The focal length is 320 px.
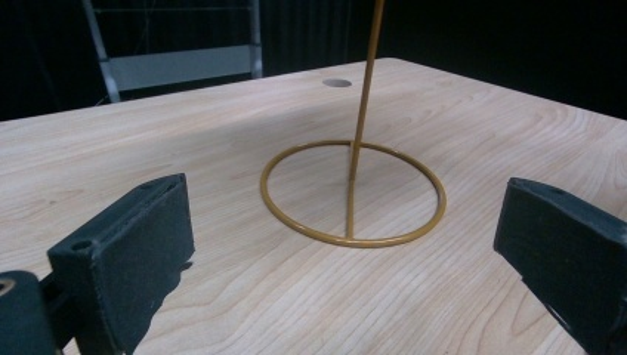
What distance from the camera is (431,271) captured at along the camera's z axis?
208mm

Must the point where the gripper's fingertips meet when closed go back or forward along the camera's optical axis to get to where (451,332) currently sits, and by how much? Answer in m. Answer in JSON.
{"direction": "forward", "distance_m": 0.060}

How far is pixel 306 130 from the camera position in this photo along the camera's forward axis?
381 millimetres

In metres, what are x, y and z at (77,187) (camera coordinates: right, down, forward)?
(-0.199, 0.008, 0.268)

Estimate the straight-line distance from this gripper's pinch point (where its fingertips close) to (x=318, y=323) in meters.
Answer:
0.094

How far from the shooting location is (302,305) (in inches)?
7.21

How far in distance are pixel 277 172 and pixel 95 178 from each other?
0.522ft

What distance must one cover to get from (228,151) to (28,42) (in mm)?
1366

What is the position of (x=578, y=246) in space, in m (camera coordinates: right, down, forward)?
(0.056, 0.014, 0.067)

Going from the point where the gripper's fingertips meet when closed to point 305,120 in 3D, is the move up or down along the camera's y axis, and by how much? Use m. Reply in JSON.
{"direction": "up", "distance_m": 0.080}

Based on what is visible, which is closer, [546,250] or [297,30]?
[546,250]

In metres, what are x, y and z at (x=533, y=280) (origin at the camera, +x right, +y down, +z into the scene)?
(0.055, 0.025, 0.079)

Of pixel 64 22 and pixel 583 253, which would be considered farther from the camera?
pixel 64 22

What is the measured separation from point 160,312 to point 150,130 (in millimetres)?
250

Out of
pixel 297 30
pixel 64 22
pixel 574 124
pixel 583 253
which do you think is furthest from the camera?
pixel 297 30

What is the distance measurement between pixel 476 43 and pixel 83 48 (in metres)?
1.796

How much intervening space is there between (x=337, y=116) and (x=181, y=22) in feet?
5.655

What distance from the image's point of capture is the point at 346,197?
0.272 meters

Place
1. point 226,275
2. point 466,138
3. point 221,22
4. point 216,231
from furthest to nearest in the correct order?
point 221,22
point 466,138
point 216,231
point 226,275

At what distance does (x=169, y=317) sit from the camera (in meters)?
0.173

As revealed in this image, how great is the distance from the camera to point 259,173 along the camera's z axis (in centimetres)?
29.8

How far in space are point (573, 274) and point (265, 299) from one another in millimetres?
152

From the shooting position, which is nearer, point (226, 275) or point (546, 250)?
point (546, 250)

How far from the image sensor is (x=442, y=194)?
0.903ft

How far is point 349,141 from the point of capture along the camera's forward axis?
13.94 inches

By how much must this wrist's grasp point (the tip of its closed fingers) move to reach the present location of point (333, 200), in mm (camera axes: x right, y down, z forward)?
(7, 11, 154)

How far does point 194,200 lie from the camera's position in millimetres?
261
